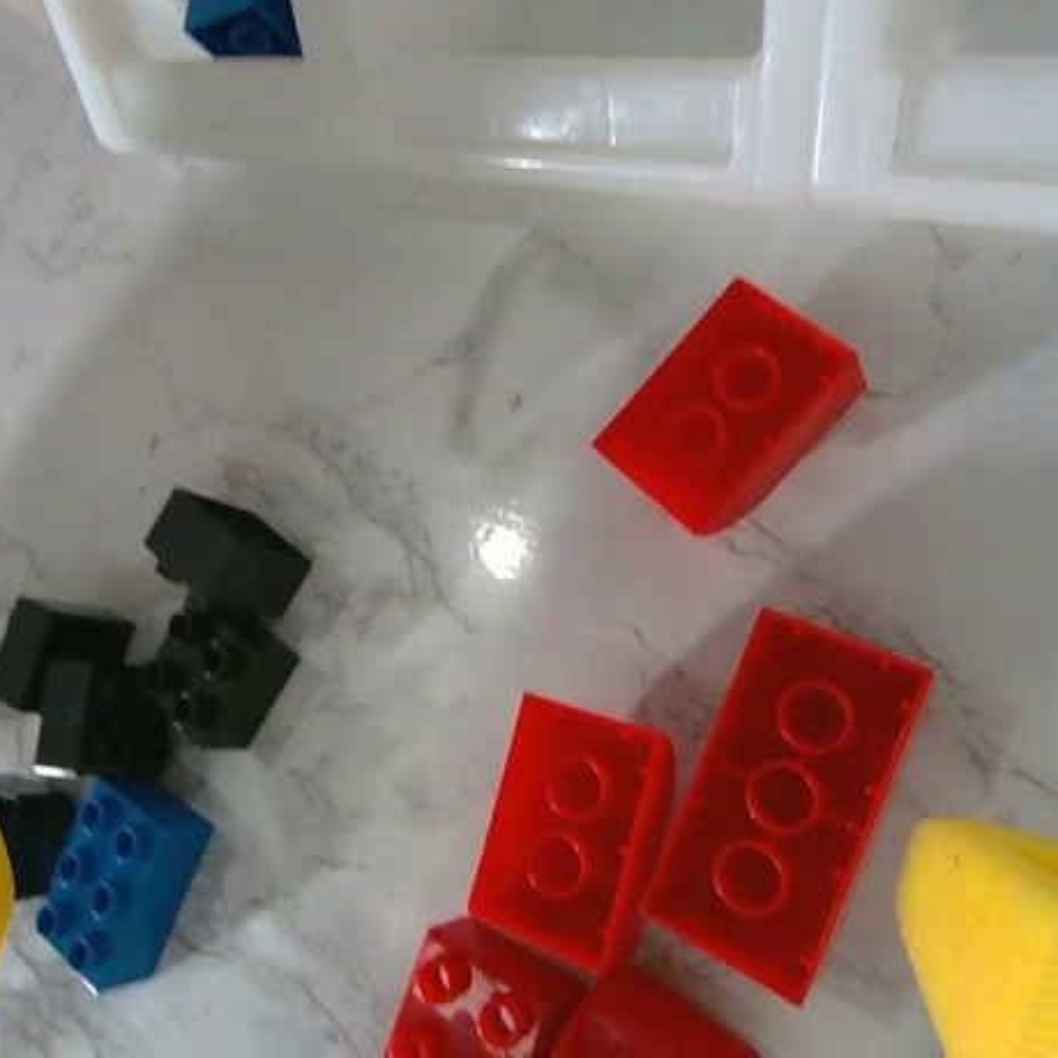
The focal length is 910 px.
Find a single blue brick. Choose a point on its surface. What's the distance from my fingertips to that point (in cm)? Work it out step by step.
Where the fingertips would meet: pixel (454, 862), depth ~ 9.3 cm
Single blue brick: pixel (123, 881), depth ~ 24.3 cm
Forward = object depth - fingertip depth = 24.3 - 9.3 = 15.0 cm
Right of the fingertips ~ -8.8 cm
Down from the fingertips ~ 6.4 cm
Total distance = sqrt(forward**2 + right**2 + down**2) = sqrt(15.0**2 + (-8.8)**2 + 6.4**2) = 18.5 cm
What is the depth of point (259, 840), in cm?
24.8
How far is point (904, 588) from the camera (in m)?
0.18
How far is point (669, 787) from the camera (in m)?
0.18
